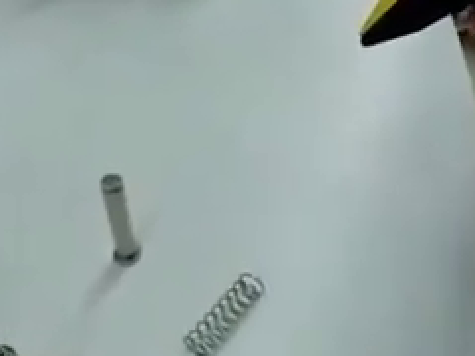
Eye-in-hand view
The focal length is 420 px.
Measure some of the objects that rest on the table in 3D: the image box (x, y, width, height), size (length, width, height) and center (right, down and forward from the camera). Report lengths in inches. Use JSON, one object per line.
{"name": "silver metal cylinder", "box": [101, 173, 40, 92], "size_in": [0.5, 0.4, 2.3], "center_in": [-2.5, 1.0, 8.8]}

